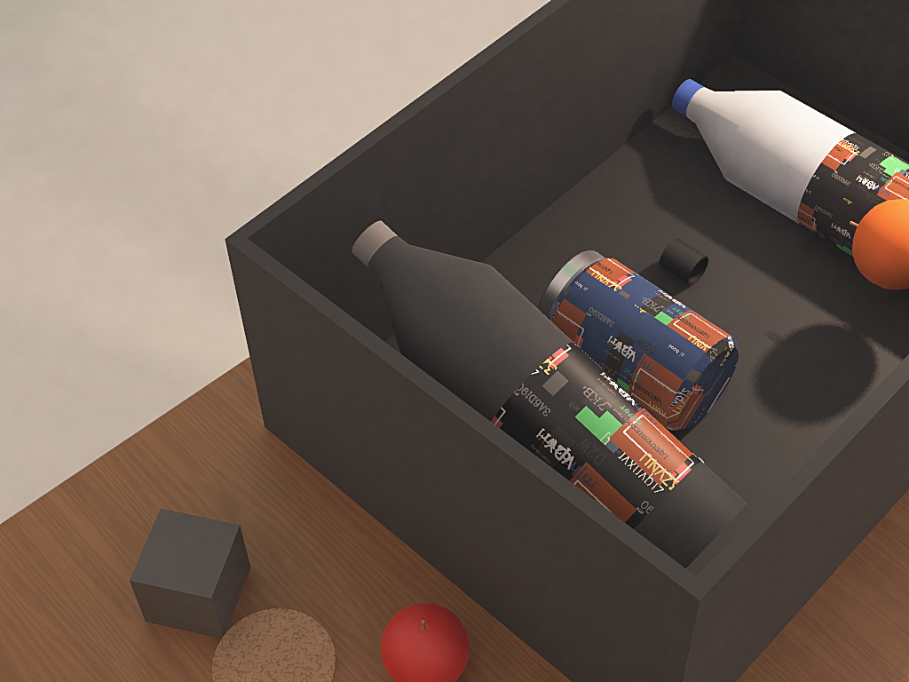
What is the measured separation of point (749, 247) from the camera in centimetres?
129.4

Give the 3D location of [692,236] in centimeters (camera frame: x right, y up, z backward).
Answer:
(20.4, 8.9, -130.3)

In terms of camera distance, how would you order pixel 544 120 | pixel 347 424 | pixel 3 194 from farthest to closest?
1. pixel 3 194
2. pixel 544 120
3. pixel 347 424

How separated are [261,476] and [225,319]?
1246 millimetres

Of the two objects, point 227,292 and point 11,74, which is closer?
point 227,292

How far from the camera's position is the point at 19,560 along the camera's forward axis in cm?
112.6

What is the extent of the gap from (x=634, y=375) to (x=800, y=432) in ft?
0.47

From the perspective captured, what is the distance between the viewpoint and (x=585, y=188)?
1.34 m

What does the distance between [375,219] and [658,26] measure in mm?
337

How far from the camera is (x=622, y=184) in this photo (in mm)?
1343

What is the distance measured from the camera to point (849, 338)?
4.040 feet

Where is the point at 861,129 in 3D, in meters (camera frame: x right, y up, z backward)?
(0.368, 0.191, -1.379)

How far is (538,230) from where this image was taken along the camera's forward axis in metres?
1.31

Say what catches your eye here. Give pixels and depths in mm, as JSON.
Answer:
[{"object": "jar", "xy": [642, 337], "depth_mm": 1136}, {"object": "bottle", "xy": [794, 158], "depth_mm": 1250}]

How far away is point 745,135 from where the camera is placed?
4.175ft

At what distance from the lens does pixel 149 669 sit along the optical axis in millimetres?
1069

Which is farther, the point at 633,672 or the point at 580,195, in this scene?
the point at 580,195

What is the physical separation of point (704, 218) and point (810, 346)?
15.9 centimetres
